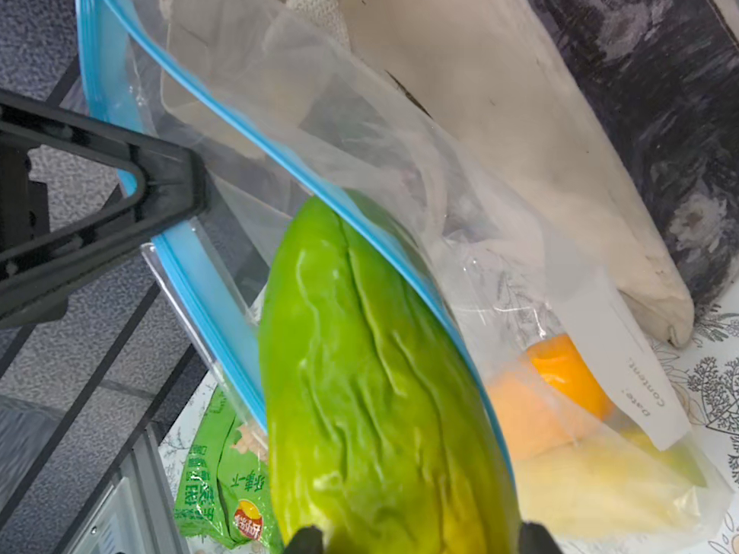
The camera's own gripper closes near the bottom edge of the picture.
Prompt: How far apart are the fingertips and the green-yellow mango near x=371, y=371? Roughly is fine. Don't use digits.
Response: Three centimetres

